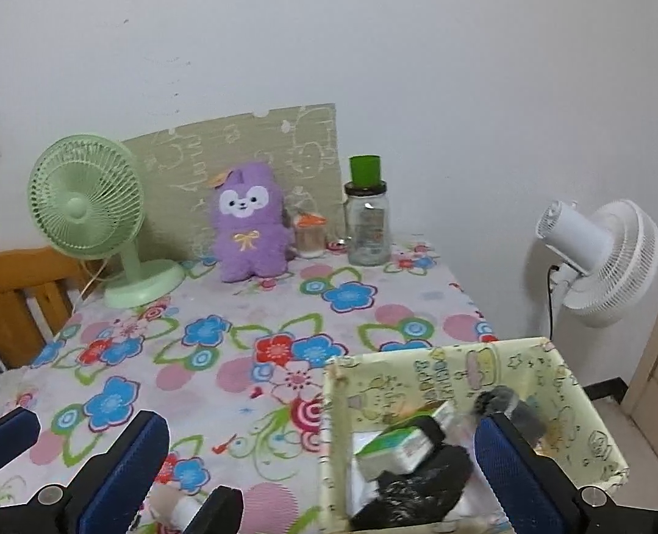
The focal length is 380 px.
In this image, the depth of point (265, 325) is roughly 511 millimeters.
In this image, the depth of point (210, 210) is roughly 673 millimeters.
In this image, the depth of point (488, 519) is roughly 147 millimeters.
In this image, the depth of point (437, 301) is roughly 530 millimeters.
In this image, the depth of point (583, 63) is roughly 621 millimeters.
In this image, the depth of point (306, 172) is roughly 721 millimeters.
